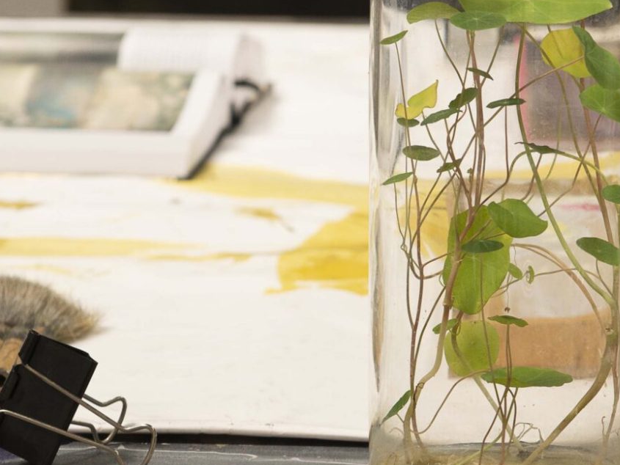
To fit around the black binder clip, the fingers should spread 6 cm.
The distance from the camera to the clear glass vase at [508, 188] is 117 cm.
